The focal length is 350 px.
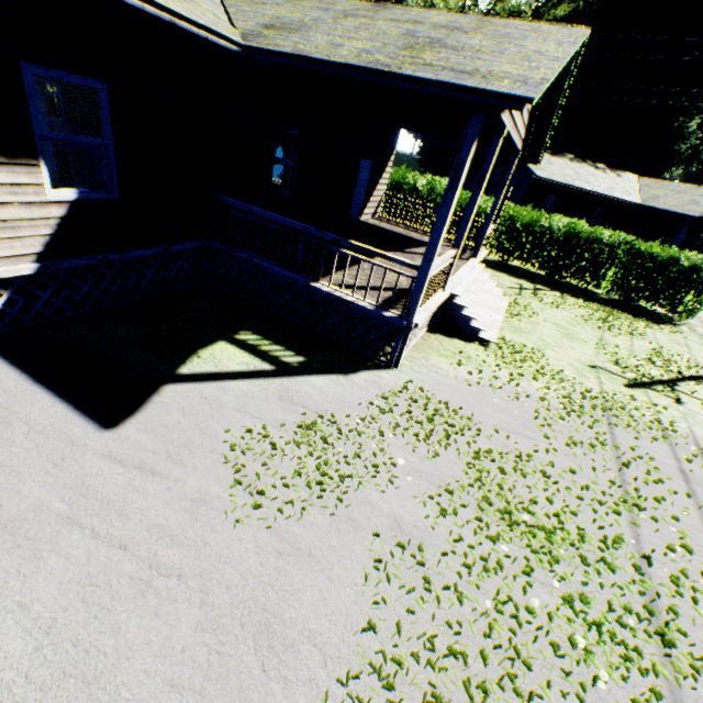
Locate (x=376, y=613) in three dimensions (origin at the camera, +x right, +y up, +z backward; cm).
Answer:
(23, -241, -324)

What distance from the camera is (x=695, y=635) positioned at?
12.2ft

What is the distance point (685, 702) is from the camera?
3176 millimetres

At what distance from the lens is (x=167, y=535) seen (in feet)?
11.2

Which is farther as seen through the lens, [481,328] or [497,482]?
[481,328]

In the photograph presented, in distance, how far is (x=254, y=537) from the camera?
3576 millimetres

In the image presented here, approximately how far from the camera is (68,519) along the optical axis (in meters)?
3.34

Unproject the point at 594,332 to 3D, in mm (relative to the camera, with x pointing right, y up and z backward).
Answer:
(8214, 649, -11867)

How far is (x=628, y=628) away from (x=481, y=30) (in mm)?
9820

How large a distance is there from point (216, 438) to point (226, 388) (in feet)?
3.44

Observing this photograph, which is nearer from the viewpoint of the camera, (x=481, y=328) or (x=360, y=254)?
(x=481, y=328)

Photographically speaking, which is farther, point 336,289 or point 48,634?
point 336,289

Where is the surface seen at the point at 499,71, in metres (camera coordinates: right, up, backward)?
(2.01, 3.80, -4.78)

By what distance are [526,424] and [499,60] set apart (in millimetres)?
5832

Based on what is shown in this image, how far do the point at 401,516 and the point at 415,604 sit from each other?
92 centimetres

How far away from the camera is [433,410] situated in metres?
6.08

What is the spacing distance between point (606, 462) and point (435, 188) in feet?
51.8

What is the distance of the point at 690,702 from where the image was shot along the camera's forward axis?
10.4ft

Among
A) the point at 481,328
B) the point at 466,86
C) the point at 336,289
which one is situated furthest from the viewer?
the point at 481,328

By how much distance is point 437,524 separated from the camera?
417 cm

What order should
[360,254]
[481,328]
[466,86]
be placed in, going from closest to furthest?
1. [466,86]
2. [481,328]
3. [360,254]

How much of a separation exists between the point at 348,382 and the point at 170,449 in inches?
118

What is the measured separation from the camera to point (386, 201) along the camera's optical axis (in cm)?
1945
